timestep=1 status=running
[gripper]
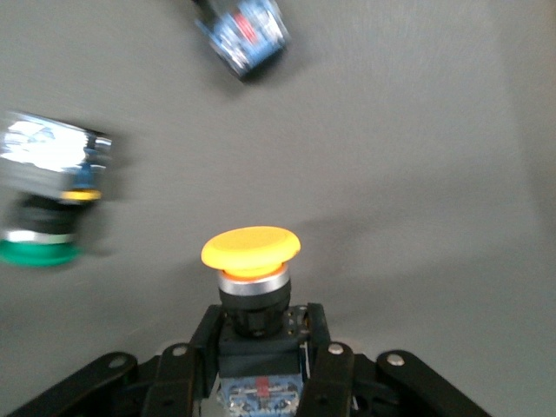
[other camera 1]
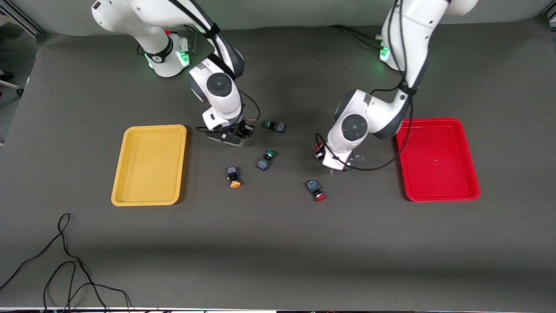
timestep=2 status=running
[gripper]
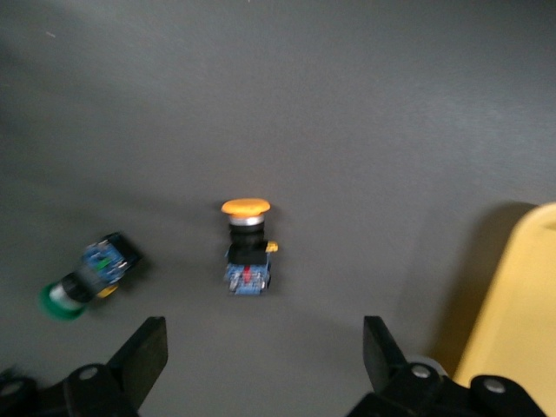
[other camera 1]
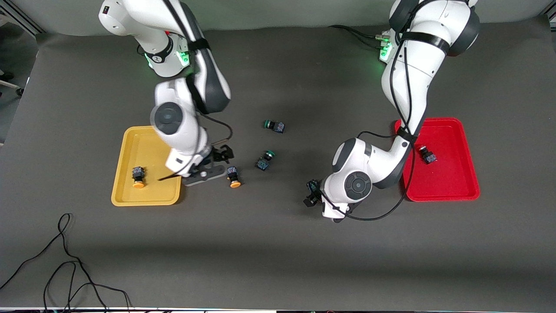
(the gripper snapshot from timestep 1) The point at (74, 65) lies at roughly 7.3 inches from the camera.
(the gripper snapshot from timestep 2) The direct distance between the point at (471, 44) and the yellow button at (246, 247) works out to 9.8 inches.
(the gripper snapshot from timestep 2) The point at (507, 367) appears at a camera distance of 12.2 inches.
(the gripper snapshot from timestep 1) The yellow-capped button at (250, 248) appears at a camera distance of 5.2 inches.
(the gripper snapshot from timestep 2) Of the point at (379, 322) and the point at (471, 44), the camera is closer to the point at (379, 322).
